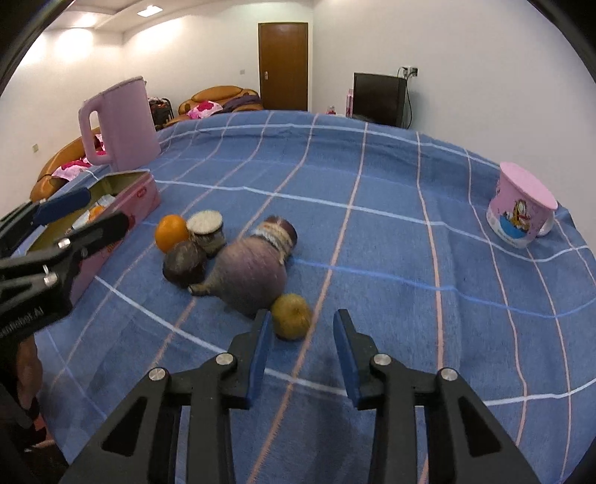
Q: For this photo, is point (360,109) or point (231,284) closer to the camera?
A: Point (231,284).
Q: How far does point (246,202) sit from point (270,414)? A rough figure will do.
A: Roughly 21 cm.
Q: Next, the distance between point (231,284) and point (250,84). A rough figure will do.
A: Roughly 441 cm.
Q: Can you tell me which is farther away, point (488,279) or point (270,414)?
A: Point (488,279).
